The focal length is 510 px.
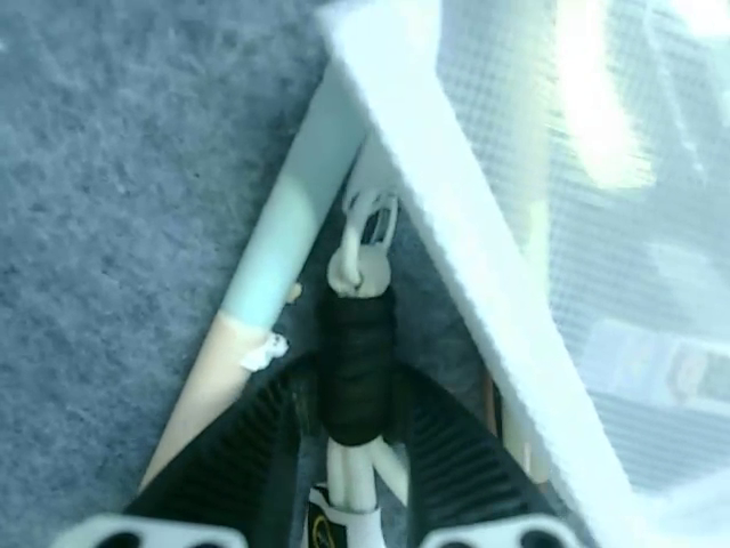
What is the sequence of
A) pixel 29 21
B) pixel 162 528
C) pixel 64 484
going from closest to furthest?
pixel 162 528, pixel 29 21, pixel 64 484

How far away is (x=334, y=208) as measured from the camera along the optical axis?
0.109 m

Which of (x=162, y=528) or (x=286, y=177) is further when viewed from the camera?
(x=286, y=177)

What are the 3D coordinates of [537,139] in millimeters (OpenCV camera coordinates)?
(33, -28, 106)

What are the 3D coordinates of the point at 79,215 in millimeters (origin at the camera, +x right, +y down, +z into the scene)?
(-64, -13, 110)

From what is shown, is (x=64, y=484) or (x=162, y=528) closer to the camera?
(x=162, y=528)

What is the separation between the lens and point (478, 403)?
0.402 ft

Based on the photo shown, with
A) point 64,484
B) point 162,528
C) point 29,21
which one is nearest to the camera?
point 162,528

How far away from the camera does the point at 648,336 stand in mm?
118

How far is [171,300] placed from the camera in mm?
115

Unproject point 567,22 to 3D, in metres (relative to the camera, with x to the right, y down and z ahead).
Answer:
(0.037, -0.049, 0.101)

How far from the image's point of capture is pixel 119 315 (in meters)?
0.116

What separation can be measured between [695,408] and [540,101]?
0.268 ft

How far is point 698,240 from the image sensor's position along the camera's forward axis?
113 mm

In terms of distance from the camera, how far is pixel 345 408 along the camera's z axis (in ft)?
0.356

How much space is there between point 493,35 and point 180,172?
0.227 feet

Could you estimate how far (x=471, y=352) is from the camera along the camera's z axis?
120 mm

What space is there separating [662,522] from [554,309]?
0.219 feet

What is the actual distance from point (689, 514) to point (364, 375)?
0.095m

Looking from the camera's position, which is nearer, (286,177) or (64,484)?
(286,177)

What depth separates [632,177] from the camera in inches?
4.30

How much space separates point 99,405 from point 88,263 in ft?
0.113

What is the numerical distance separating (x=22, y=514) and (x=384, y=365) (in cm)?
10.2
